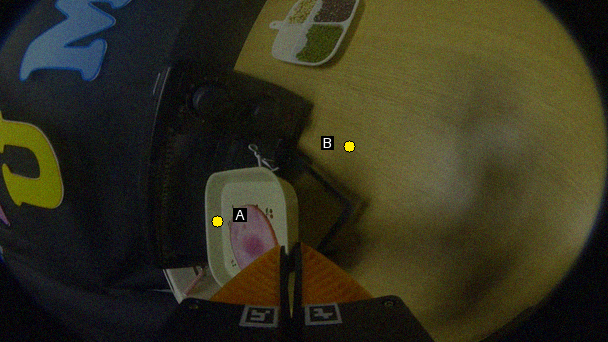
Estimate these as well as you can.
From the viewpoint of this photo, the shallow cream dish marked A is 8.9 inches away.
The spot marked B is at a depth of 9.5 inches.
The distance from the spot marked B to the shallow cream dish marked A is 7.1 inches.
